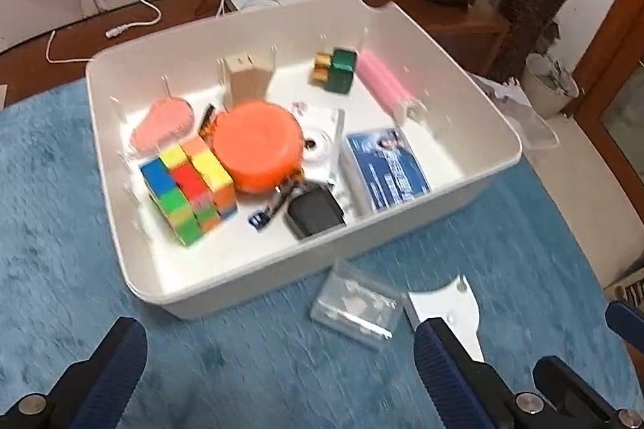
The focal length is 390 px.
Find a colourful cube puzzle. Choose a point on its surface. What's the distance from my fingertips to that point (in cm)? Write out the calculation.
Where the fingertips would meet: pixel (275, 320), depth ≈ 13.1 cm
Colourful cube puzzle: pixel (188, 184), depth ≈ 28.0 cm
Forward = object depth − fingertip depth = 28.0 − 13.1 = 14.9 cm
Right of the fingertips ≈ -6.4 cm
Down from the fingertips ≈ -5.9 cm
Straight-line distance = √(forward² + right² + down²) = √(14.9² + (-6.4)² + (-5.9)²) = 17.3 cm
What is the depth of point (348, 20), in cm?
38.8
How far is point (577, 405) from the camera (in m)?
0.106
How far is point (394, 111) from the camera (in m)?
0.375
